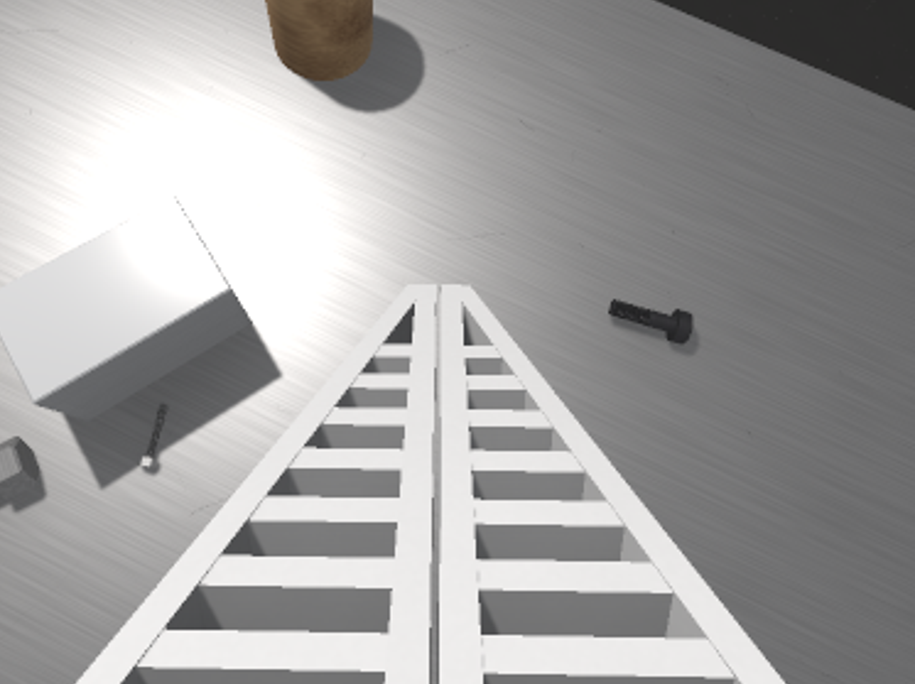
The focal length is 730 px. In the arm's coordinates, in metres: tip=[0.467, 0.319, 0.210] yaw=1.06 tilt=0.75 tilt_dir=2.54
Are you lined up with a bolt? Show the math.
Bolt: at (155, 437)
Where the gripper would land if it went straight down: (393, 434)
Offset right in the image ≈ -0.098 m
Offset up in the image ≈ -0.005 m
Image right, in the arm's axes = (cos(yaw), sin(yaw)) = (cos(1.06), sin(1.06)) = (0.489, 0.872)
Image up, in the arm's axes = (-sin(yaw), cos(yaw)) = (-0.872, 0.489)
Move = offset right × image right + offset up × image up = -0.098 × (0.489, 0.872) + (-0.005) × (-0.872, 0.489) = (-0.044, -0.088) m
Target = tip + move = (0.467, 0.319) + (-0.044, -0.088) = (0.423, 0.231) m
Length of the move = √((-0.044)² + (-0.088)²) = 0.098 m
Lined up (within 0.02 m)? 0.098 ≥ 0.02, so no
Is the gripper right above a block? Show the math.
Block: at (116, 312)
Where the gripper would land if it went straight down: (393, 434)
Offset right in the image ≈ -0.104 m
Offset up in the image ≈ 0.036 m
Image right, in the arm's axes = (cos(yaw), sin(yaw)) = (cos(1.06), sin(1.06)) = (0.489, 0.872)
Image up, in the arm's axes = (-sin(yaw), cos(yaw)) = (-0.872, 0.489)
Move = offset right × image right + offset up × image up = -0.104 × (0.489, 0.872) + 0.036 × (-0.872, 0.489) = (-0.082, -0.073) m
Target = tip + move = (0.467, 0.319) + (-0.082, -0.073) = (0.385, 0.246) m
Length of the move = √((-0.082)² + (-0.073)²) = 0.110 m
Lined up (within 0.02 m)? 0.110 ≥ 0.02, so no
